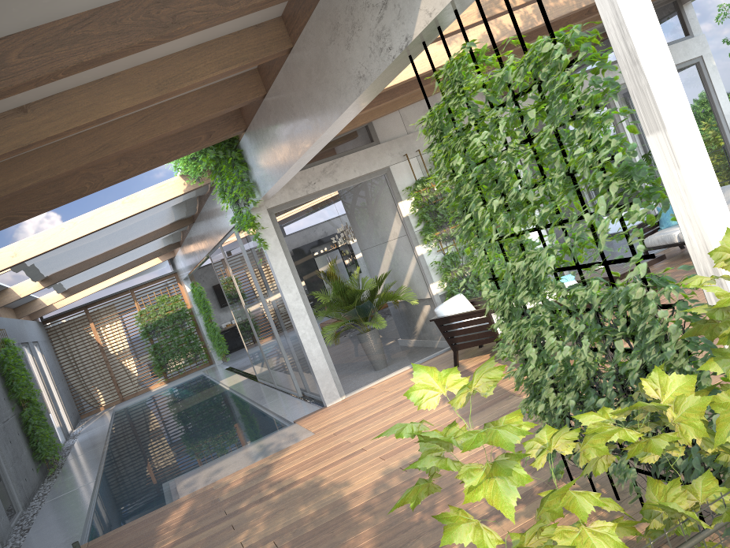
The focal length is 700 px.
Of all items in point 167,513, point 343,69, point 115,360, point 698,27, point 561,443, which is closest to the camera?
point 561,443

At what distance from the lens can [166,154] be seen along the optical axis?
7.30 meters

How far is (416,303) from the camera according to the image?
956 centimetres

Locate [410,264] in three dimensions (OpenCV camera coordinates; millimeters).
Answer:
(626, -130, 9581)

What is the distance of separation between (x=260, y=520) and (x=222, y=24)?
152 inches

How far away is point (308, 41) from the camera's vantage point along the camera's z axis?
5034 millimetres

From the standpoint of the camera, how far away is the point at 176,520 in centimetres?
659

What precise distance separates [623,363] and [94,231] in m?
7.99

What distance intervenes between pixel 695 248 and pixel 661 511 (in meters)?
1.11

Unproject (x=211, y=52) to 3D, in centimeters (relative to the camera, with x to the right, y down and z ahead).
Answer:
(-115, -166, 521)

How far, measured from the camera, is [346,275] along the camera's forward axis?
9.28 m

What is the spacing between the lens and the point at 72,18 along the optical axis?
3.84 metres

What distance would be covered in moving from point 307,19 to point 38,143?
81.8 inches

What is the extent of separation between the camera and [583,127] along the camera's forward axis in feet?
9.51

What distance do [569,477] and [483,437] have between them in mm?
2994

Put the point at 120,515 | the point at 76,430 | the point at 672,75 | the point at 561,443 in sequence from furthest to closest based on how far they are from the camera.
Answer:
the point at 76,430 → the point at 120,515 → the point at 672,75 → the point at 561,443

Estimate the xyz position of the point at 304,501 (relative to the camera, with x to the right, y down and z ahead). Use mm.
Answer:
(-497, 1863, 5740)

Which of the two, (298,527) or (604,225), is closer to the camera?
(604,225)

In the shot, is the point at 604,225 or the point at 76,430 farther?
the point at 76,430

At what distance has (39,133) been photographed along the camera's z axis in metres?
4.78

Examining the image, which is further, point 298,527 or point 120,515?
point 120,515

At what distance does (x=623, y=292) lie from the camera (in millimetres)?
2960

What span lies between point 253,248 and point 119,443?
19.0 feet
